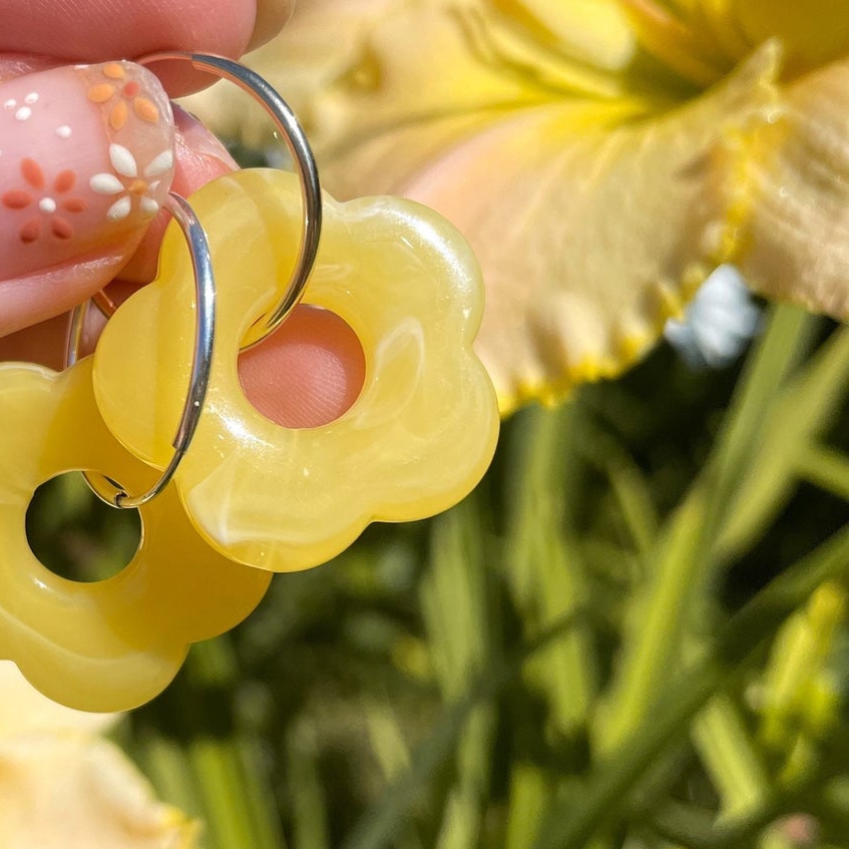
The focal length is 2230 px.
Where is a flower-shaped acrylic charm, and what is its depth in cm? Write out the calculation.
Pixel: (392, 407)
Endpoints: (102, 407), (469, 345)
Span in the image = sqrt((469 - 102)^2 + (407 - 345)^2) = 372 px
Real span: about 2.3 cm
Depth = focal length * real span / span in the image = 2230 * 2.3 / 372 = 13.8 cm
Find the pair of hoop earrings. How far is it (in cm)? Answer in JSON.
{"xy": [206, 430], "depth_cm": 13.8}
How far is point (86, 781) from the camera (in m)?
0.187
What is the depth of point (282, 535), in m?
0.134
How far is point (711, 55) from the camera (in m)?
0.208
